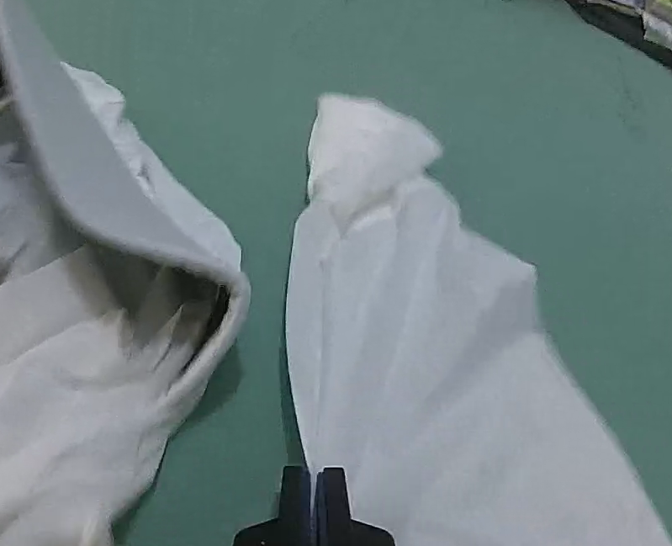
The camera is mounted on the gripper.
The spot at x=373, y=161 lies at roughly 24.1 centimeters from the camera.
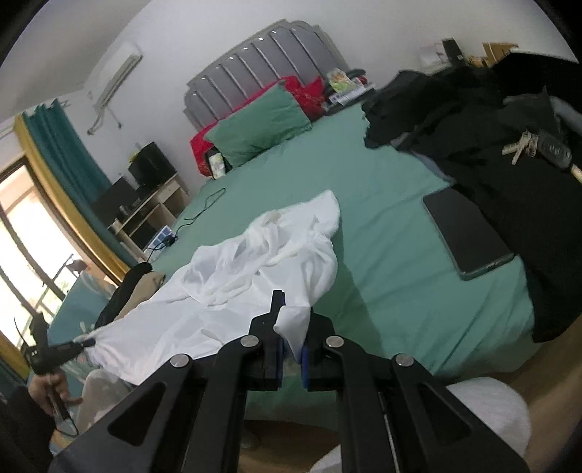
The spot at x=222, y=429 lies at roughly 3.8 centimeters from the camera.
